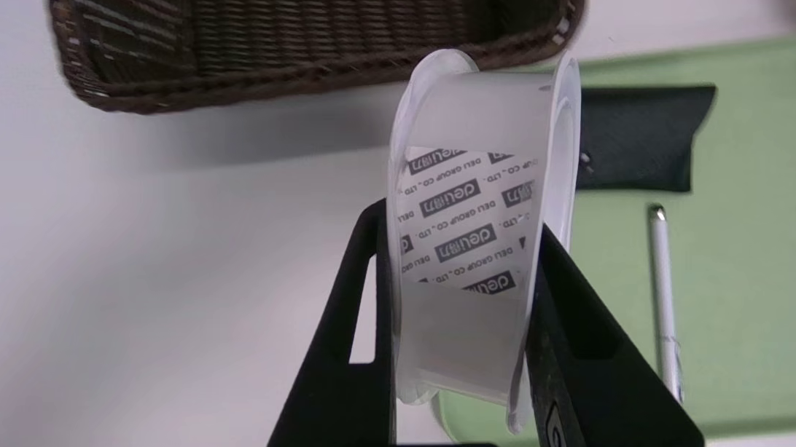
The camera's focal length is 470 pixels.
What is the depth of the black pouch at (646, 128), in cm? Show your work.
Real size: about 6.7 cm
Endpoints: (645, 190), (647, 87)
Size in pixels = sqrt((647 - 645)^2 + (190 - 87)^2) = 103 px
Depth = focal length * real size / size in pixels = 470 * 6.7 / 103 = 30.6 cm
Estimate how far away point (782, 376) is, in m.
0.31
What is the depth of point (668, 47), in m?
0.34
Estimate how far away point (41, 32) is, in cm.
37.9
